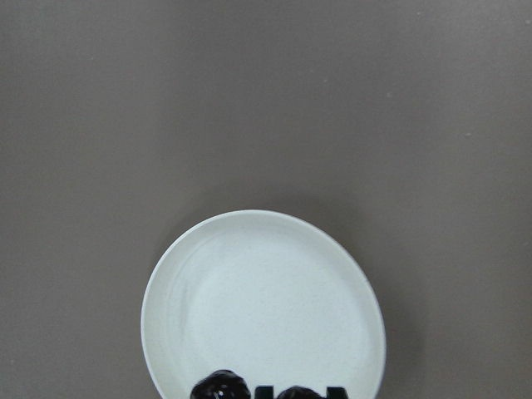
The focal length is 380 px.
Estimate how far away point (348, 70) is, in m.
0.313
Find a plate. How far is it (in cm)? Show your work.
Position in the image: (255, 295)
Edge pixels: (142, 304), (377, 304)
Apparent size = 377 − 142 = 235 px
Real size ≈ 19.2 cm
Distance = focal length × real size ÷ apparent size = 380 × 19.2 ÷ 235 = 31.0 cm
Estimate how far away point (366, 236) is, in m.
0.311
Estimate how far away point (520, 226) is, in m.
0.287
